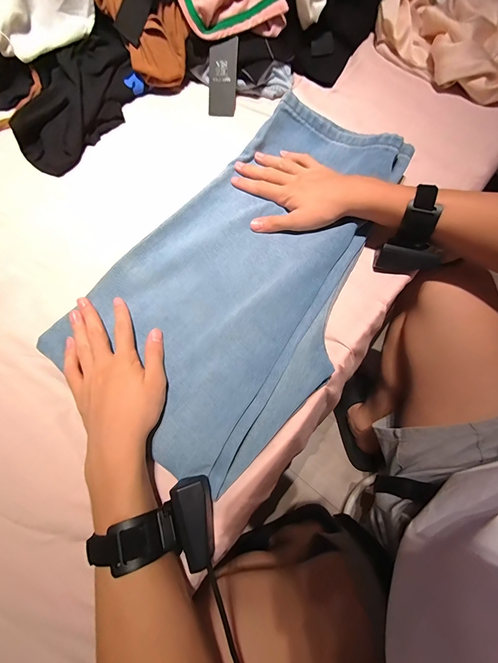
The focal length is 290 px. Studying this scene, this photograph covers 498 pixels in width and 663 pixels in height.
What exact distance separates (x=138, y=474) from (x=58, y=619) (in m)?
0.15

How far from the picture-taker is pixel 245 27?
1.517 ft

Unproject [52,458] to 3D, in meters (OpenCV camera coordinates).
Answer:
(-0.214, 0.138, 0.318)

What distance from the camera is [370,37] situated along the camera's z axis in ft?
1.83

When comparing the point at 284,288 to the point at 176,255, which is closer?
the point at 284,288

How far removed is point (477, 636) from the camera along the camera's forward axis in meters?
0.20

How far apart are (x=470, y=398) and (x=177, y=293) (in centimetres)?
42.2

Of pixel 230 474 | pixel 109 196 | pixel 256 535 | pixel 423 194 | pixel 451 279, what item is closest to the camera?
pixel 230 474

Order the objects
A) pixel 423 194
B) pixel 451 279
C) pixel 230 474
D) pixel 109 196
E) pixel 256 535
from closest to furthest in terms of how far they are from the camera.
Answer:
pixel 230 474
pixel 423 194
pixel 451 279
pixel 109 196
pixel 256 535

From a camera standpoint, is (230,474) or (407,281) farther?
(407,281)

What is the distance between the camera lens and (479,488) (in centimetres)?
31.0

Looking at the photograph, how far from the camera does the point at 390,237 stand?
0.38m

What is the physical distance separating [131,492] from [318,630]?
10.45 inches

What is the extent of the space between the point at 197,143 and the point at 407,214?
35.2 centimetres

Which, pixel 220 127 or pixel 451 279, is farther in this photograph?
pixel 220 127

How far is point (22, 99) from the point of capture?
1.638 feet

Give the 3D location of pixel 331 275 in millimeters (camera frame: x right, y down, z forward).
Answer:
(102, -69, 363)

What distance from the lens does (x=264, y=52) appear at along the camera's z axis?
48.1 centimetres

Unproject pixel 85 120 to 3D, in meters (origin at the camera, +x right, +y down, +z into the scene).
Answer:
(-0.261, -0.338, 0.468)

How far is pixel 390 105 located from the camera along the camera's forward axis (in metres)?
0.50

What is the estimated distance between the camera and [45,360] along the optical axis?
34.8cm

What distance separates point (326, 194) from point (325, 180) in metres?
0.03

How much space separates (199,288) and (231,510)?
247 mm
